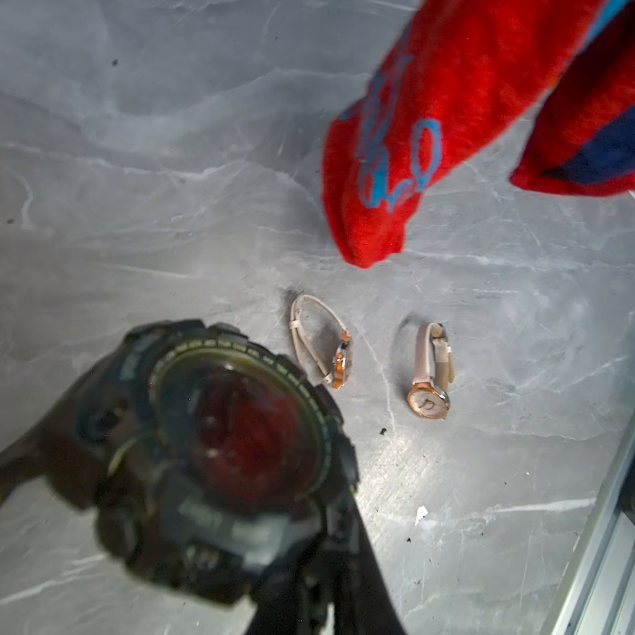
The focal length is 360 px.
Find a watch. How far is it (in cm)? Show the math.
Position in the image: (434, 358)
Opposite edges: (426, 417), (439, 323)
Size in pixels = sqrt((439 - 426)^2 + (417 - 323)^2) = 95 px
Actual size: about 7.0 cm
Depth = focal length * actual size / size in pixels = 360 * 7.0 / 95 = 26.5 cm
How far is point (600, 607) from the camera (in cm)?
28.4
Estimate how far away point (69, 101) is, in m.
0.258
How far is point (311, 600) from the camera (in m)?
0.066
